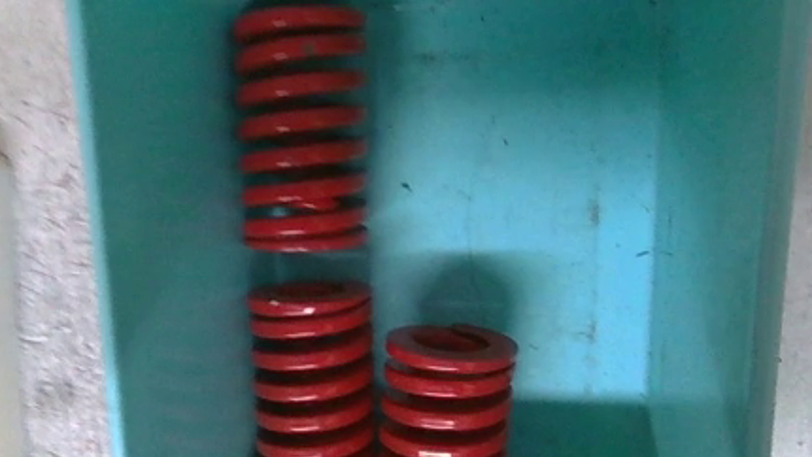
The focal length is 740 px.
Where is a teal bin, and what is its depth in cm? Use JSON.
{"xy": [131, 204], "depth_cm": 13.3}
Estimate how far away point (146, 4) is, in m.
0.134
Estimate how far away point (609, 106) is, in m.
0.164
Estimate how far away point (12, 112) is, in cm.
20.8
